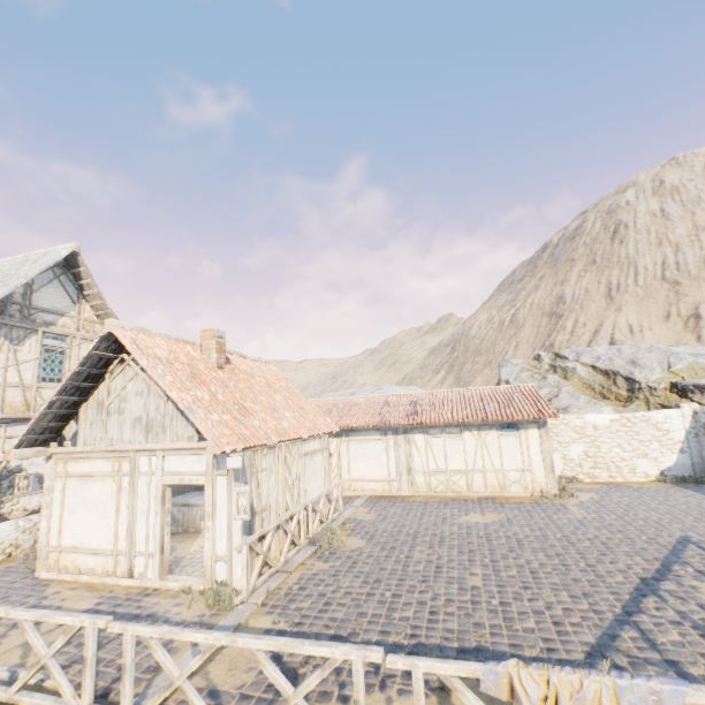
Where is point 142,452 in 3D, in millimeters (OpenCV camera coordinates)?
(-5093, 2417, 8909)

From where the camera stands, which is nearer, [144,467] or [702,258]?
[144,467]

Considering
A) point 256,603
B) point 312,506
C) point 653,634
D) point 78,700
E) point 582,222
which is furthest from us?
point 582,222

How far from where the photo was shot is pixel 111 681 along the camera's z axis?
5306 mm

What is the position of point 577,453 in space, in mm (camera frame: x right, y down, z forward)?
(10384, 4662, 17192)

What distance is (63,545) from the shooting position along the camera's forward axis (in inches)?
361

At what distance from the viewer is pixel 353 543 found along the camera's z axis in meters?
10.5

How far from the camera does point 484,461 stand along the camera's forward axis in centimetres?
1527

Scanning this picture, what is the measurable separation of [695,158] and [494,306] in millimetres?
41282

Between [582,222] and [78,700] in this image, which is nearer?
[78,700]

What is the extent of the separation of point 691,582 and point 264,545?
28.2 feet

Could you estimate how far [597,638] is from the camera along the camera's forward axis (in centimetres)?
572

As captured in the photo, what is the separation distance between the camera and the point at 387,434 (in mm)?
16542

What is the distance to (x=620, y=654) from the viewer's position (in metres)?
5.33

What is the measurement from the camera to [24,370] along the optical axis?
11.7 metres

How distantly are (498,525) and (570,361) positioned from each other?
55.2ft

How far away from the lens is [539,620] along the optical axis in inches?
247

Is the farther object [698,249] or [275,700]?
[698,249]

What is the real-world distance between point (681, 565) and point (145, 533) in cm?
1189

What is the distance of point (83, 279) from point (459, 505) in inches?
643

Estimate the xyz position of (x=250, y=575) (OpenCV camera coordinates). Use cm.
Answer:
(-222, 484, 804)

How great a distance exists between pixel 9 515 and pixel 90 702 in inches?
380

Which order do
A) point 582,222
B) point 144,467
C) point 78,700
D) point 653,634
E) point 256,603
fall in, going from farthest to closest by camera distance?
point 582,222
point 144,467
point 256,603
point 653,634
point 78,700
